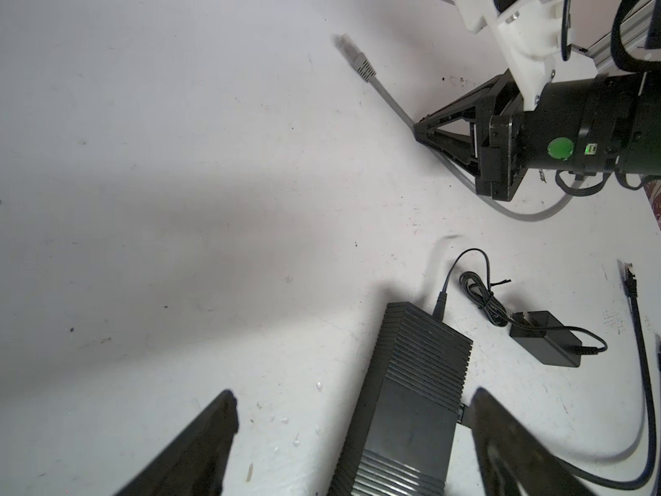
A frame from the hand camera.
* **est. distance the box at (417,386) to the surface at (441,173) (mm):** 192
* **range to the surface at (26,425) (mm):** 144
* **camera-nearest of the surface at (624,445) and the box at (417,386):** box at (417,386)
* **farther target (the surface at (441,173), the surface at (325,466)):** surface at (441,173)
* **the surface at (400,466) distance from the surface at (26,425) (mm):** 193
* **camera-to-surface at (128,238) distance (mm):** 175
* **line length the surface at (102,324) to the surface at (325,466) (mm):** 151
* **estimated depth of the surface at (102,324) (mm):** 162
